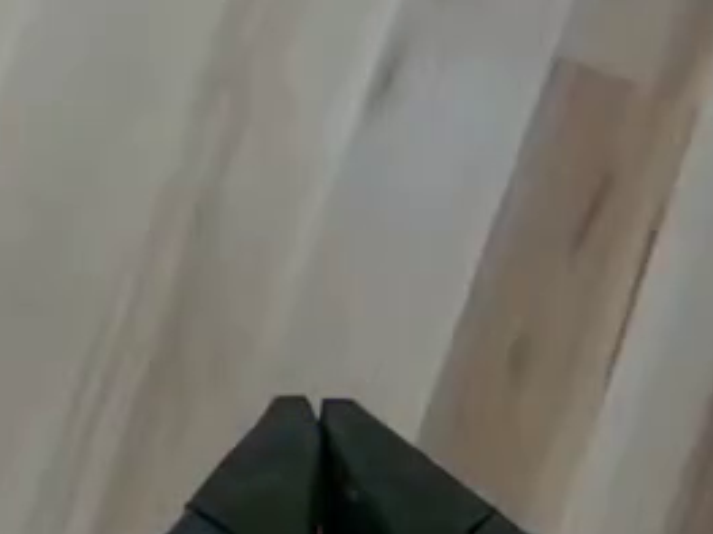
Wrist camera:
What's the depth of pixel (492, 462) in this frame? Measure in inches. 9.3 inches
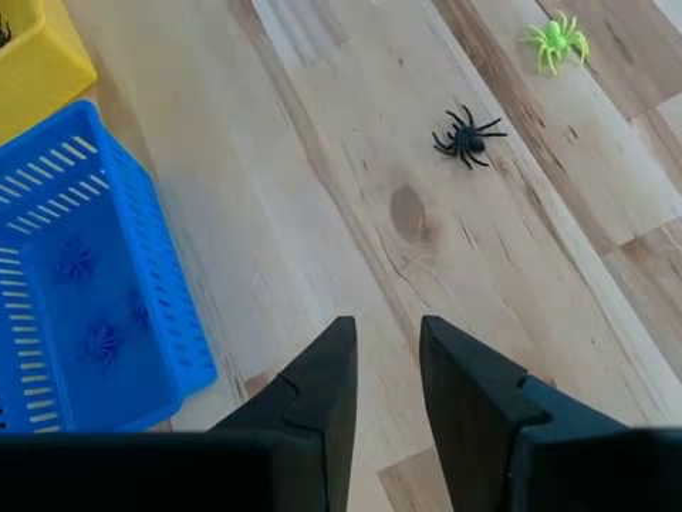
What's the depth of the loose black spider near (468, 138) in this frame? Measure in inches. 9.0 inches
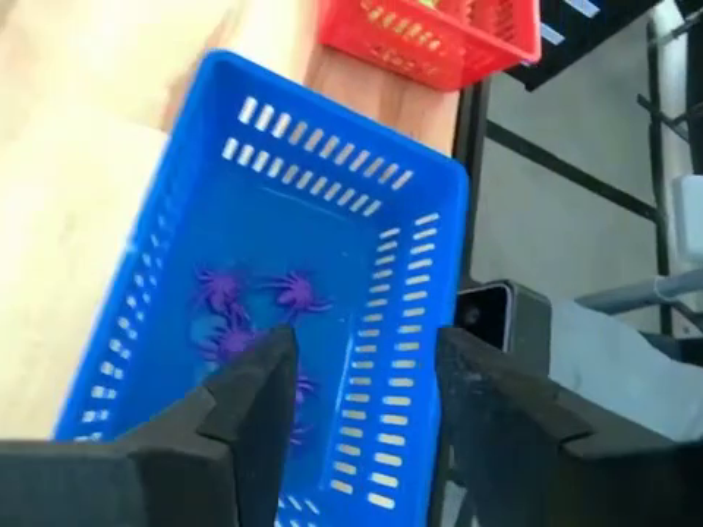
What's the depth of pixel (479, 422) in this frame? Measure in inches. 3.2 inches
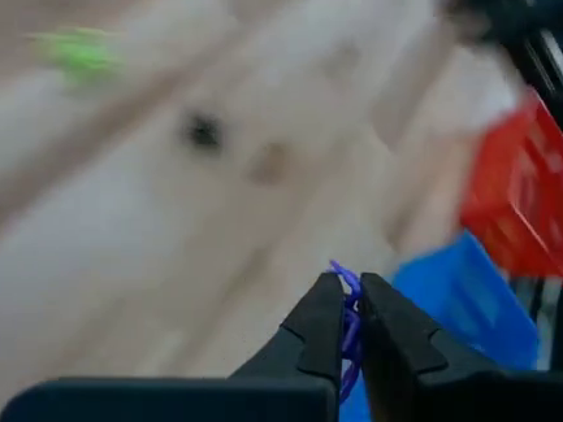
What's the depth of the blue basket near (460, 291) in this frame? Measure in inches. 11.7 inches
